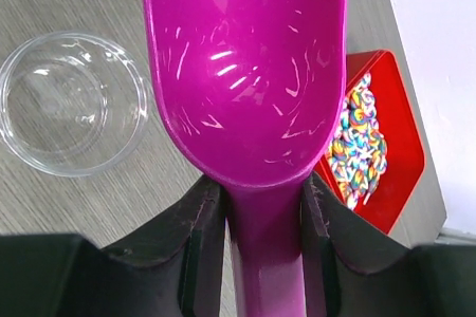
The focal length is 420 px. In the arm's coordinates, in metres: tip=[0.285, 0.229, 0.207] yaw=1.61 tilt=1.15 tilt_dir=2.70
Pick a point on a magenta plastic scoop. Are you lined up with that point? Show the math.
Magenta plastic scoop: at (245, 22)
Spot straight below the gripper: (68, 166)
Offset right in the image ~ -0.020 m (as if seen from straight overhead; perspective puts the point's pixel right of the landing spot)
Offset up in the image ~ 0.050 m
Image right, in the arm's axes = (cos(yaw), sin(yaw)) = (cos(1.61), sin(1.61)) = (-0.039, 0.999)
Image up, in the arm's axes = (-sin(yaw), cos(yaw)) = (-0.999, -0.039)
Move = offset right * image right + offset up * image up = -0.020 * (-0.039, 0.999) + 0.050 * (-0.999, -0.039) = (-0.049, -0.022) m
Goal = tip + move = (0.285, 0.229) + (-0.049, -0.022) = (0.236, 0.207) m
Distance to move = sqrt((-0.049)**2 + (-0.022)**2) = 0.054 m
Lined up (within 0.02 m)? 0.054 >= 0.02, so no
